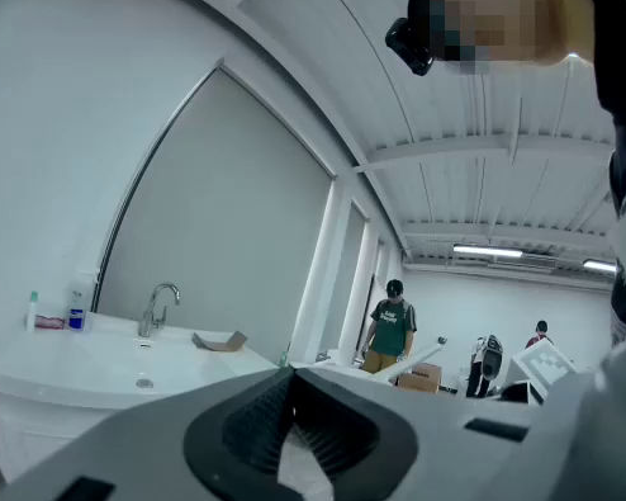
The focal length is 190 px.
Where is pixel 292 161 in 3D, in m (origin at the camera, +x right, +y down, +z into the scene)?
(-0.167, -0.756, 1.571)

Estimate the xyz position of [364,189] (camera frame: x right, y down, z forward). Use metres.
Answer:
(0.620, -0.740, 2.285)

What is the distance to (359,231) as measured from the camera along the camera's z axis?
100.98 inches

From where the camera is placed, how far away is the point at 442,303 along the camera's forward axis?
3483 millimetres

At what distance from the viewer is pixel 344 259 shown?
229.4 centimetres

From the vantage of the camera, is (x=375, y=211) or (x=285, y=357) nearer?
(x=285, y=357)

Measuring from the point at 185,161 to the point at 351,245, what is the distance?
196.8 centimetres

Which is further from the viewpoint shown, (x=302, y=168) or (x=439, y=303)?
(x=439, y=303)

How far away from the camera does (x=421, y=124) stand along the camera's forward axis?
1538mm

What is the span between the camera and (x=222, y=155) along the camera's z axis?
1.087 metres

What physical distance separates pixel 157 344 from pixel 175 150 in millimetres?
996

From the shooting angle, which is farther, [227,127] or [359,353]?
[359,353]

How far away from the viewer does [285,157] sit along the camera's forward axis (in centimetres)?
151.0

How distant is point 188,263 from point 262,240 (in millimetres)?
554

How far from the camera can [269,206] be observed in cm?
140.4

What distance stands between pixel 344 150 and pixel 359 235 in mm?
1094

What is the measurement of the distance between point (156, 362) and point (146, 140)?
91.2 centimetres

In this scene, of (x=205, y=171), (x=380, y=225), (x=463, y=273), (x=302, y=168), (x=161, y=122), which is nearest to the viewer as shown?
(x=161, y=122)

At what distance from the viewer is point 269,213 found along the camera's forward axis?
1.405 m

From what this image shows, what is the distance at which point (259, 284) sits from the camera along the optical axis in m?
1.348

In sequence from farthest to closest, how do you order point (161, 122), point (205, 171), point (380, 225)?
point (380, 225) > point (205, 171) > point (161, 122)

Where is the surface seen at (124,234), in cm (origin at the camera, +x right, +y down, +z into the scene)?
(-89.8, -11.3, 68.4)

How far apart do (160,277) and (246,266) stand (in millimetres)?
558
